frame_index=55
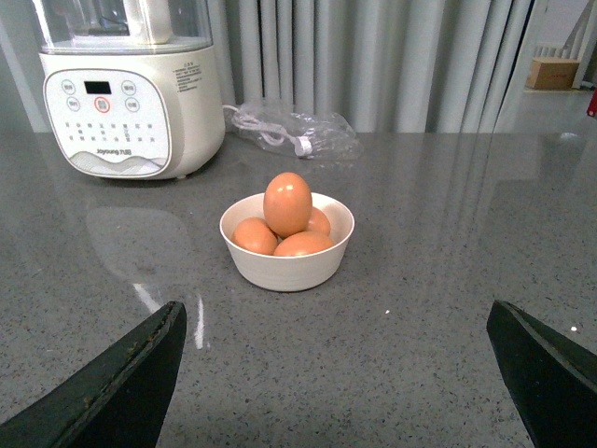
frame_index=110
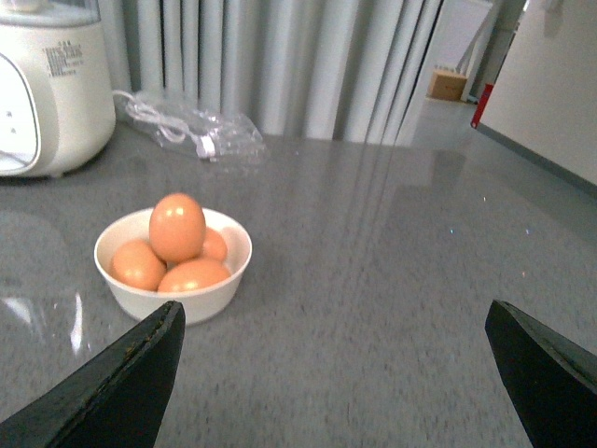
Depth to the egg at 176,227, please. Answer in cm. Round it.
27 centimetres
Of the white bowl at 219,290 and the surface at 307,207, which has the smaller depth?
the white bowl at 219,290
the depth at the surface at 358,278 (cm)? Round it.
37 centimetres
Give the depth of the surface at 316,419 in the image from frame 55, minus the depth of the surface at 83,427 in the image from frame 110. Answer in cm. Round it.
16 centimetres
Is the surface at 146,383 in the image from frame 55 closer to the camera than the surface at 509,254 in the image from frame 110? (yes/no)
yes
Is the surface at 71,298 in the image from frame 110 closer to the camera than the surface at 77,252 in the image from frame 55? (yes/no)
yes
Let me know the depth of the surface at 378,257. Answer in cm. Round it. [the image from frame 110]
41 centimetres
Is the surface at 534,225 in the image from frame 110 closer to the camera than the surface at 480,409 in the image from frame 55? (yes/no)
no
